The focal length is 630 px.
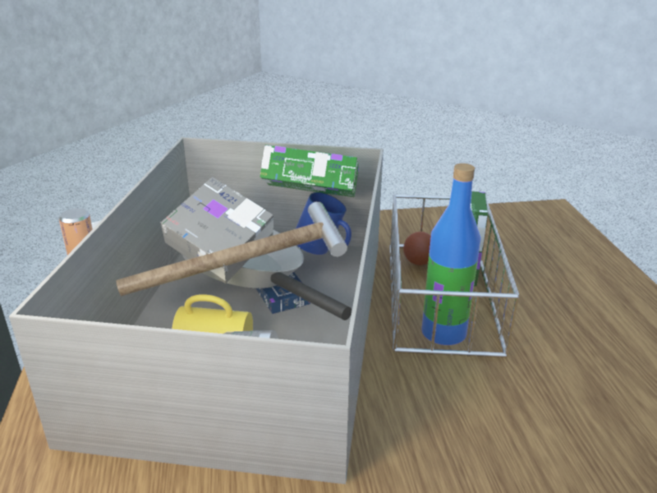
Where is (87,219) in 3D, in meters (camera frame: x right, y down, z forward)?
(-0.437, -0.048, 1.142)

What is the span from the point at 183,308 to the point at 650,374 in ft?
2.428

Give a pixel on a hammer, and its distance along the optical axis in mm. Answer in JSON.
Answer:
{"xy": [241, 253], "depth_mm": 949}

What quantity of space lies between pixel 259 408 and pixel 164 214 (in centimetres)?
54.2

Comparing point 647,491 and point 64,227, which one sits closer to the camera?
point 647,491

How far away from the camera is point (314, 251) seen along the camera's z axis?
1193mm

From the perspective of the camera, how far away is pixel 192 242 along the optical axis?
0.964 m

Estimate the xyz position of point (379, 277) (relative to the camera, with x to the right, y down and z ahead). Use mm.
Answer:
(98, 60, 1217)

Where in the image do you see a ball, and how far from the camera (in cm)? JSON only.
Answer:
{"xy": [417, 248], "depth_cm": 121.6}

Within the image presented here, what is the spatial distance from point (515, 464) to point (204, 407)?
413mm

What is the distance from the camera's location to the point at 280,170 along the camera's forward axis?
113.1 cm

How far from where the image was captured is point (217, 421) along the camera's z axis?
30.53 inches

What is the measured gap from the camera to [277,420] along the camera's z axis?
2.493 ft

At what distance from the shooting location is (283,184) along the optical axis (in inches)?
46.41

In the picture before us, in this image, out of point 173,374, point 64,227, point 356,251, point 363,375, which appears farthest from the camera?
point 356,251

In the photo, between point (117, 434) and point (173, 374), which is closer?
point (173, 374)

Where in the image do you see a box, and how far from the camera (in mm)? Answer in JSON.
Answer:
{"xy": [216, 224], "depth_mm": 987}

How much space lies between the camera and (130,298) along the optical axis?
41.62 inches

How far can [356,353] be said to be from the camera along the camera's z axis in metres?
0.831

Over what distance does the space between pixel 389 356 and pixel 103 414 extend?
1.452 ft
